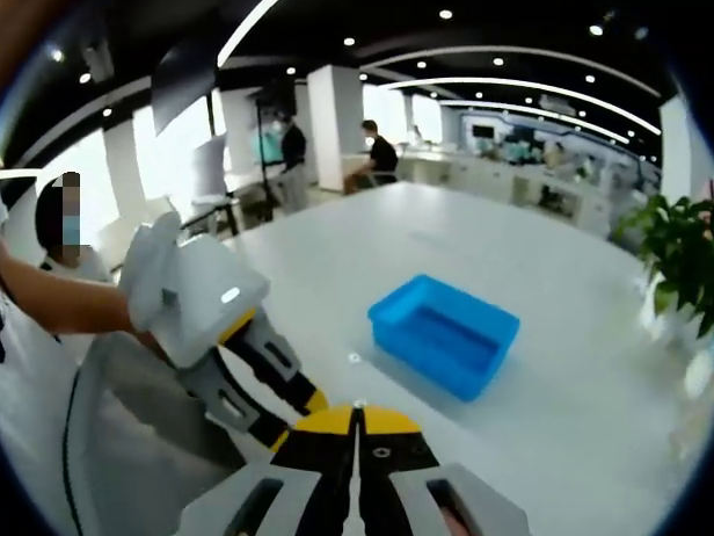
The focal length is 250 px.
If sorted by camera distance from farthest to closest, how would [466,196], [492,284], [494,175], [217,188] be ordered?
[494,175], [466,196], [217,188], [492,284]

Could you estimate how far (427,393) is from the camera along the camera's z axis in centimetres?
25.0

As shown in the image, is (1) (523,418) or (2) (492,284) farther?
(2) (492,284)

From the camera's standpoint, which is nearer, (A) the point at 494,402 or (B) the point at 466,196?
(A) the point at 494,402

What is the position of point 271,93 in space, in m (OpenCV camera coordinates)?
(-0.615, -1.298, 1.398)

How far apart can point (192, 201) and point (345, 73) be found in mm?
3608

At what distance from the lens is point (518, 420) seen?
194 mm

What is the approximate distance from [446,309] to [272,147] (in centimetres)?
181.5

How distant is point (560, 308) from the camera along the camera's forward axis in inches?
13.44

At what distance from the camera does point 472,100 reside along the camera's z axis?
4280 mm

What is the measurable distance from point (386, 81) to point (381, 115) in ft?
2.654

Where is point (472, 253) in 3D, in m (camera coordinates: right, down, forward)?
(0.270, -0.037, 0.533)

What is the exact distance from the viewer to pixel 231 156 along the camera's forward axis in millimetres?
3430

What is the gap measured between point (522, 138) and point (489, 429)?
5.429m

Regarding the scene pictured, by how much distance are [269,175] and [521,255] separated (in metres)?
2.158

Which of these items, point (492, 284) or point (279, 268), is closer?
point (492, 284)

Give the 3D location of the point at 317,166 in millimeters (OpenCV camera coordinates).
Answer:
(-706, -1819, 4099)

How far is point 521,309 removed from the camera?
356 mm

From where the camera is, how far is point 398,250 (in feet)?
1.856

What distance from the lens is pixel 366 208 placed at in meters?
0.866

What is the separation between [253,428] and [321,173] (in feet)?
14.332

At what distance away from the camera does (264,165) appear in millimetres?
1684

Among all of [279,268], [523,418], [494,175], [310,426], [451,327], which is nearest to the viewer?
[310,426]
